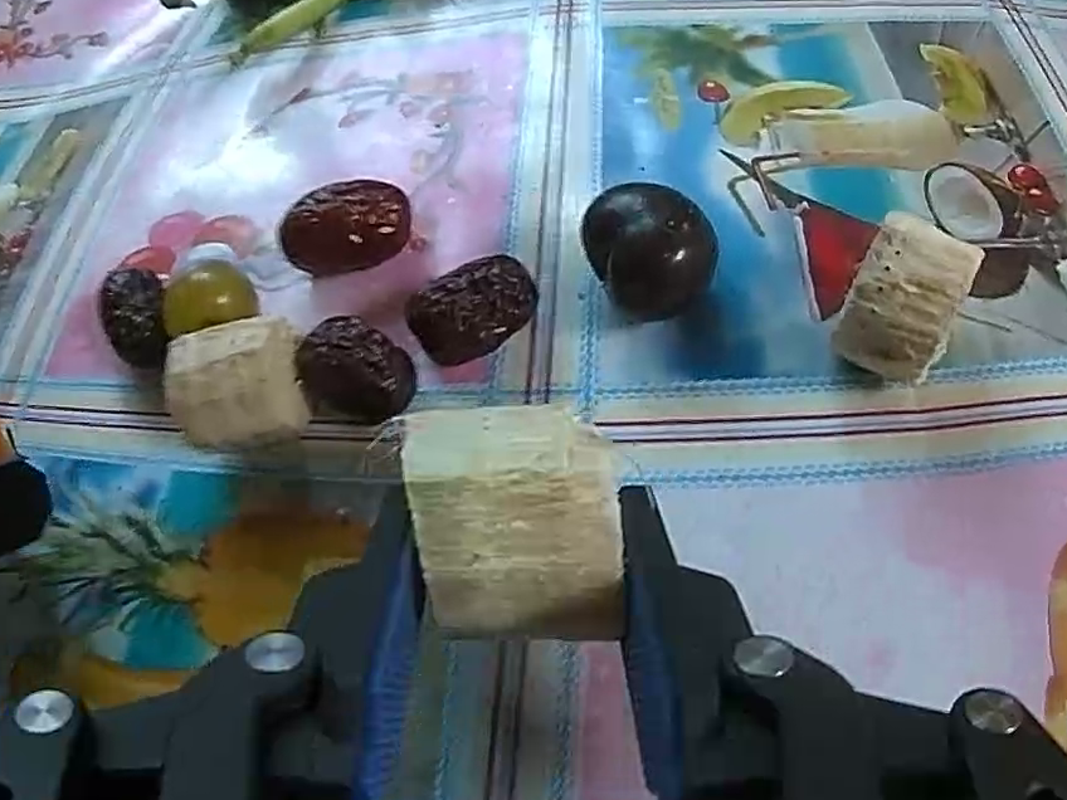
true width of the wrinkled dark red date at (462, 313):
1.7 centimetres.
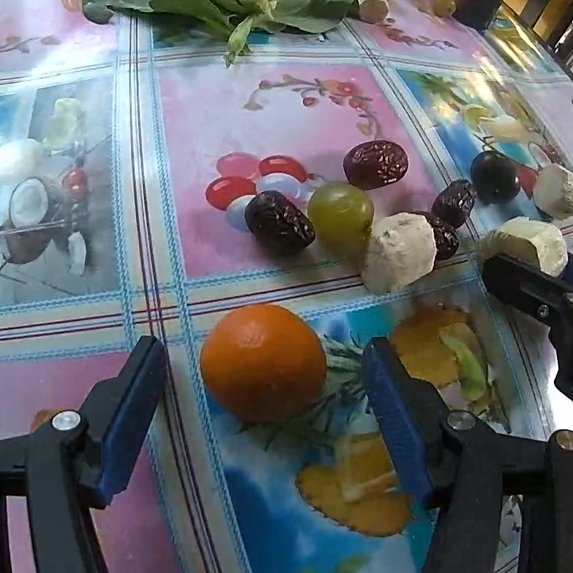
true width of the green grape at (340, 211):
2.3 centimetres.
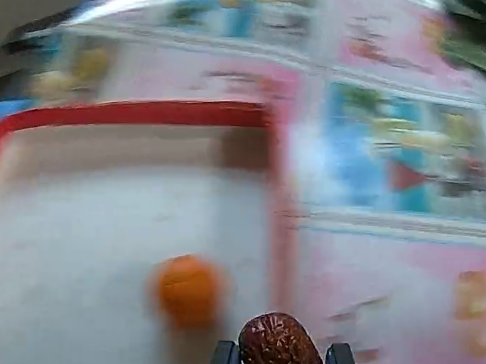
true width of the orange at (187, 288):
2.9 centimetres.
